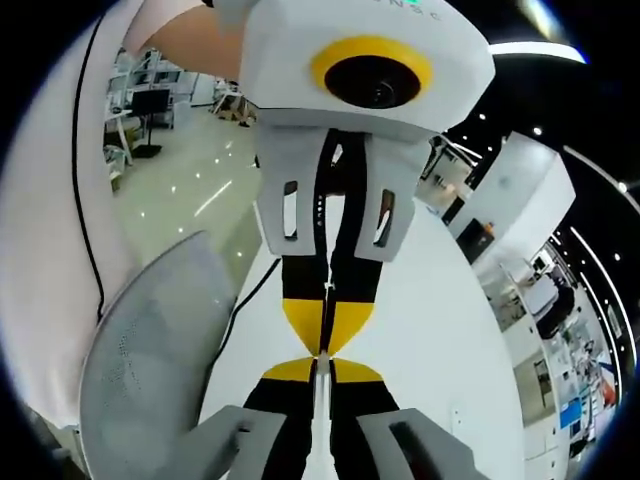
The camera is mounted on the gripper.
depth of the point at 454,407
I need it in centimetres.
About 38 centimeters from the camera.
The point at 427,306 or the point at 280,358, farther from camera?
The point at 427,306 is further away.
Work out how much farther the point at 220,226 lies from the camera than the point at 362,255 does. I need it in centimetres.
My estimate is 192 centimeters.
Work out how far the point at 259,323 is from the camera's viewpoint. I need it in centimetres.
Estimated at 38 centimeters.
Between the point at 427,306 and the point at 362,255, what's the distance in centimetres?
I'd say 65 centimeters.
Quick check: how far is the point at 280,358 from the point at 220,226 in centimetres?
Roughly 201 centimeters in a straight line.
